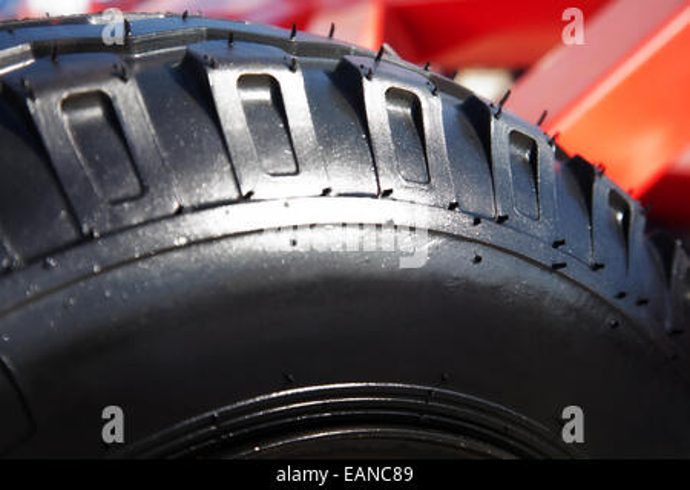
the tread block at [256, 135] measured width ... 39 mm
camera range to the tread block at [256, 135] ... 613 mm
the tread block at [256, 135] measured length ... 75 mm
